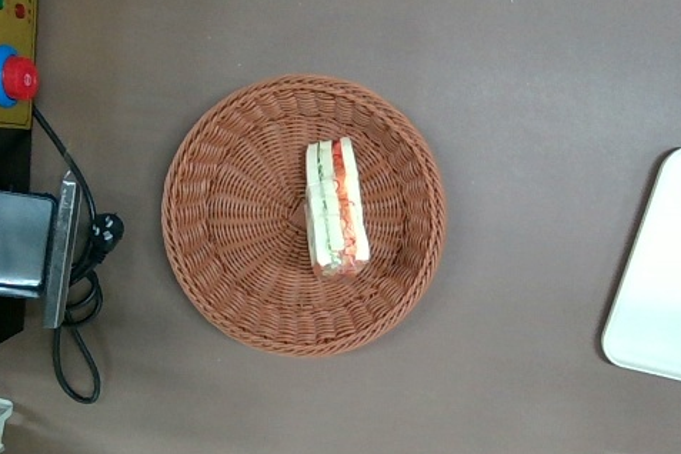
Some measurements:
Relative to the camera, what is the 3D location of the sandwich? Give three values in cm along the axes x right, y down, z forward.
(-0.3, -4.0, 52.8)

